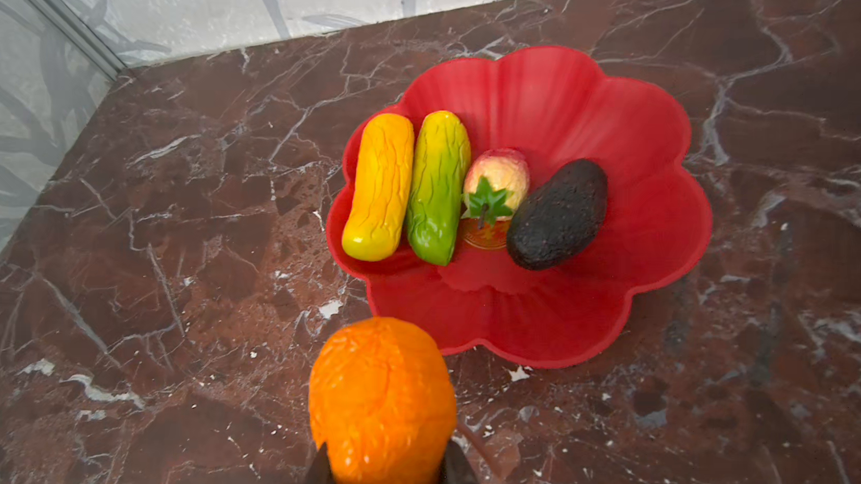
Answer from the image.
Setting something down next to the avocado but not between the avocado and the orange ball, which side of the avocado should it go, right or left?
right
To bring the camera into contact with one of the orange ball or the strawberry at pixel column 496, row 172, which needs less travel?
the orange ball
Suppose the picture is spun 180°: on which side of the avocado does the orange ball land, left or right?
right
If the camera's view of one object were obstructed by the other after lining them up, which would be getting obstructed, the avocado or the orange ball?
the avocado
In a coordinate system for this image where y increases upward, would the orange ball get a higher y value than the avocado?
no
